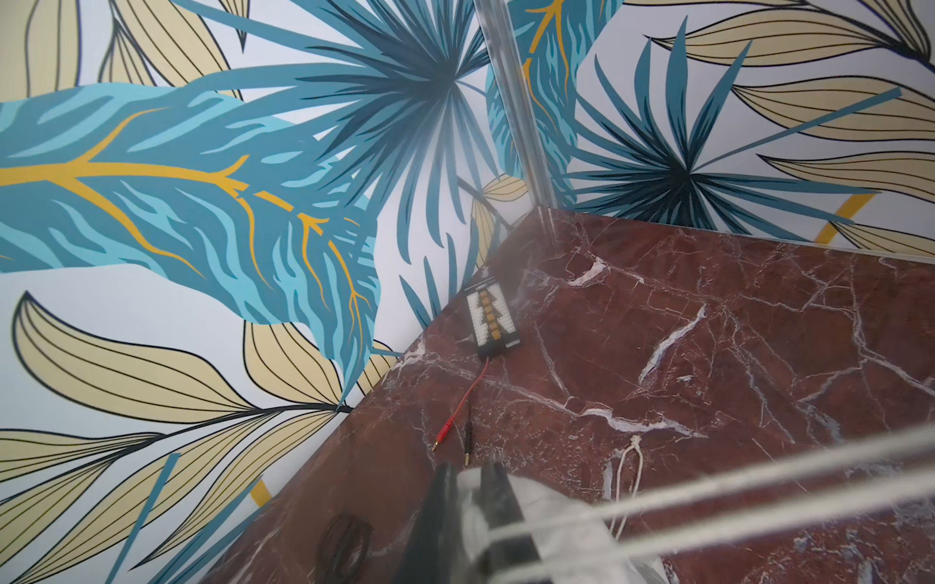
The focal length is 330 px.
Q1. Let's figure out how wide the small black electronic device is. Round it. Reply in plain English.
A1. A gripper closing on the small black electronic device needs an opening of about 6 cm.

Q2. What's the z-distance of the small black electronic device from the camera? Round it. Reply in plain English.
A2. The small black electronic device has a depth from the camera of 48 cm.

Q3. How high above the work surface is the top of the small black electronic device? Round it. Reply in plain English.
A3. Measured up from the work surface, the highest point of the small black electronic device is at 2 cm.

